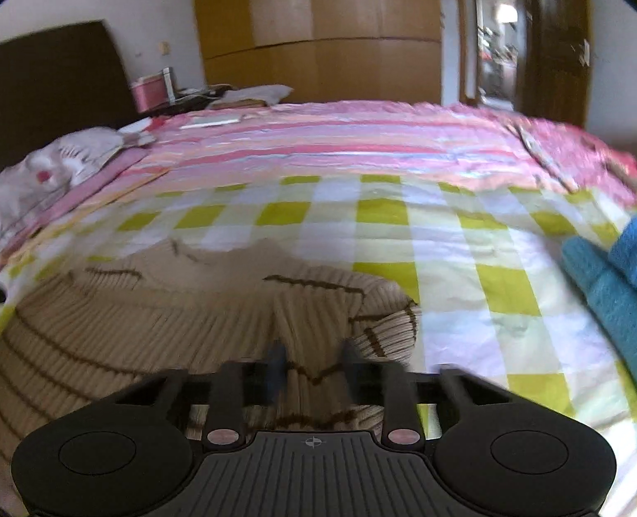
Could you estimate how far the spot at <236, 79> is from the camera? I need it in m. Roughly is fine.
About 1.89m.
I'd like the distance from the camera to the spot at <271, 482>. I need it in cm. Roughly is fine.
About 4cm.
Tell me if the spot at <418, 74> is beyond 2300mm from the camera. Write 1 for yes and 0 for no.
0
